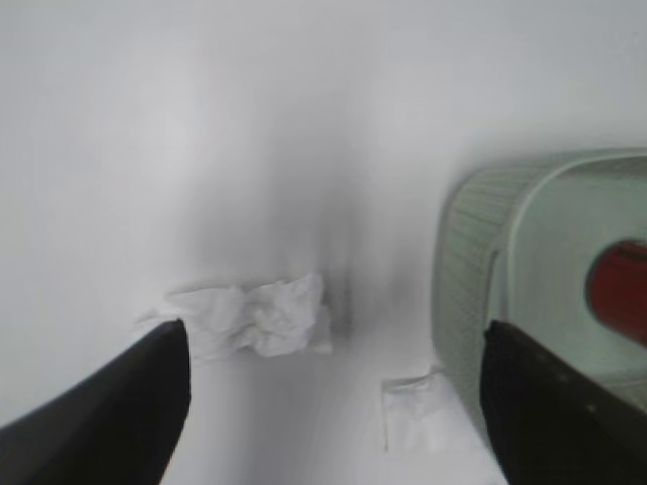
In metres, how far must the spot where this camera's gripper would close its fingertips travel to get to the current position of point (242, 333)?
0.135

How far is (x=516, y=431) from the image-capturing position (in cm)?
10.1

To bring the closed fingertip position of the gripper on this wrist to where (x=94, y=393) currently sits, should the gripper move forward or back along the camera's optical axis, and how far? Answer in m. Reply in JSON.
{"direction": "back", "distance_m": 0.035}

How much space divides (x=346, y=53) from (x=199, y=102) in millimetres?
75

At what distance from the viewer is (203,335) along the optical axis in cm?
24.0

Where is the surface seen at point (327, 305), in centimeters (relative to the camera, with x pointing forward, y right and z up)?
(26.8, 0.0, -4.2)

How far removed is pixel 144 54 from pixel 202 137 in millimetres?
45

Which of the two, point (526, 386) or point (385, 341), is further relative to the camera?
point (385, 341)

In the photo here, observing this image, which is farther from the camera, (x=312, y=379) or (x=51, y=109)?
(x=312, y=379)

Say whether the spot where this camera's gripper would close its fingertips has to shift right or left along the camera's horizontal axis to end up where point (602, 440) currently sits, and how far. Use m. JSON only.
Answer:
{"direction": "right", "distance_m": 0.038}

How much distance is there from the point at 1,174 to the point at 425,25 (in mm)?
212

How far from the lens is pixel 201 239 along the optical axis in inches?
9.79

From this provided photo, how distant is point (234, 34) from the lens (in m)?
0.234

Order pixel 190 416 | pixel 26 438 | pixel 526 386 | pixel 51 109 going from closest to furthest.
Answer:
pixel 26 438 < pixel 526 386 < pixel 51 109 < pixel 190 416

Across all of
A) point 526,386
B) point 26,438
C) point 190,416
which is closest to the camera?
point 26,438

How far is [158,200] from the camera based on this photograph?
241 mm

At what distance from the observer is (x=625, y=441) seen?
7.1 cm

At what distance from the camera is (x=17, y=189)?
22.9 centimetres

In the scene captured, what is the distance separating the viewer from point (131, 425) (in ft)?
0.296

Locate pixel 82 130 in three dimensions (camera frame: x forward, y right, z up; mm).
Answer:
(230, -112, 45)

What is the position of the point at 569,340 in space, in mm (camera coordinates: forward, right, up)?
(295, 143, -66)

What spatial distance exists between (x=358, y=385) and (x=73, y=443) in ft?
0.720

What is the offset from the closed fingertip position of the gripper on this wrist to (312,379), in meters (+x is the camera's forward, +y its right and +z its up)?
(0.151, -0.010, -0.050)

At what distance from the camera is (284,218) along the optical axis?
0.255 meters

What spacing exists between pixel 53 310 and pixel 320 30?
187 mm

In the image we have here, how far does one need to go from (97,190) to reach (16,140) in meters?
0.040

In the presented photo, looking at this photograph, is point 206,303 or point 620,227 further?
point 620,227
